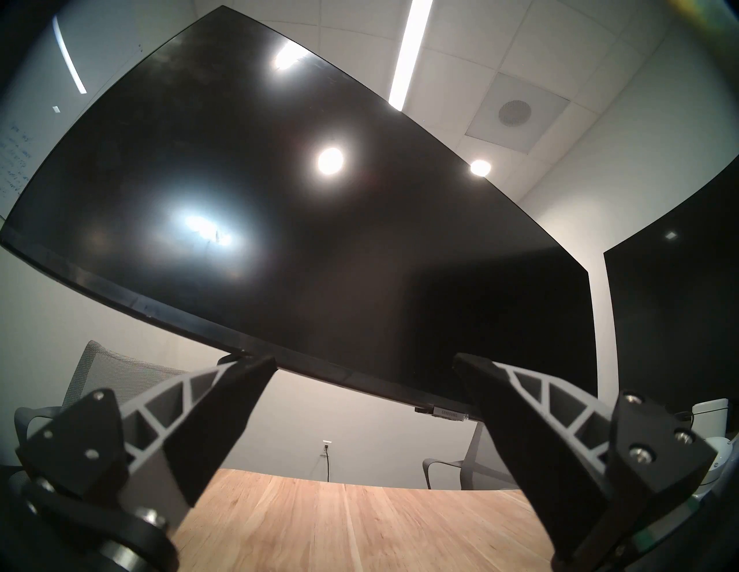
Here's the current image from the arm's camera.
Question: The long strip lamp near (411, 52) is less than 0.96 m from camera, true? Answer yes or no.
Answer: no

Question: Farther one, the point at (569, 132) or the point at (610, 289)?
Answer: point at (569, 132)

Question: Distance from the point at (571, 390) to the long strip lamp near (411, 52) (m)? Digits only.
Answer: 2.14

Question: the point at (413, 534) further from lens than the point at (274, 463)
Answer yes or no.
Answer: no

